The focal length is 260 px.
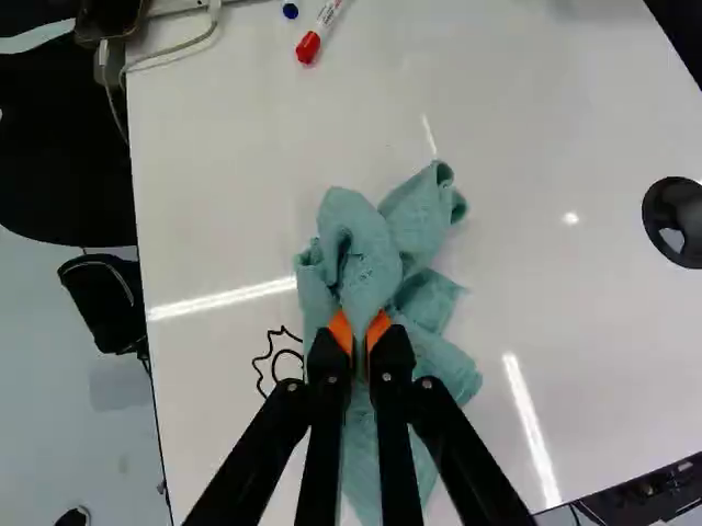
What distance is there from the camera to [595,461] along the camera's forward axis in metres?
0.20

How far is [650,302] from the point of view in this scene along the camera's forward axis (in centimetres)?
22.1

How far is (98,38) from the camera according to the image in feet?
0.87

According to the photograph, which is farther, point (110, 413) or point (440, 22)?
point (110, 413)

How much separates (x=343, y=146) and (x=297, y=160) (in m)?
0.05

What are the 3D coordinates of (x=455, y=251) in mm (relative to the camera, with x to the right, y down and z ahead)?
(86, -20, 236)

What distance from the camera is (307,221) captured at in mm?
245

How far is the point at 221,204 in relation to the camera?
25.1cm

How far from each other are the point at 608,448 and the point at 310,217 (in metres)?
0.31

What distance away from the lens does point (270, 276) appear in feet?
0.78

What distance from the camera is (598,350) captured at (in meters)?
0.22

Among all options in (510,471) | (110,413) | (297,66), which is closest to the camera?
(510,471)

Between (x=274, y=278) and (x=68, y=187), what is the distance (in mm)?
579

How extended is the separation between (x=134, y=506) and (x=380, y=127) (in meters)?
1.45

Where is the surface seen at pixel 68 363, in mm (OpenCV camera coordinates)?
(-1154, 356, 1004)

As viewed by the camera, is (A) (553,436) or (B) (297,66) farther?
(B) (297,66)

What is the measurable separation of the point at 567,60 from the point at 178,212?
428mm

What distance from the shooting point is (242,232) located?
24.5cm

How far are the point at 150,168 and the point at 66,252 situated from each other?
1297 millimetres

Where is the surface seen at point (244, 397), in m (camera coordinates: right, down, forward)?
(-0.097, 0.104, 0.220)

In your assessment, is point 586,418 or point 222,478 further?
point 586,418

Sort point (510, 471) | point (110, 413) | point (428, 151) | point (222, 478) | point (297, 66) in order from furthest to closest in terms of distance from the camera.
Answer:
point (110, 413)
point (297, 66)
point (428, 151)
point (510, 471)
point (222, 478)

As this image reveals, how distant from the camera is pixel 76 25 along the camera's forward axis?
26.4cm
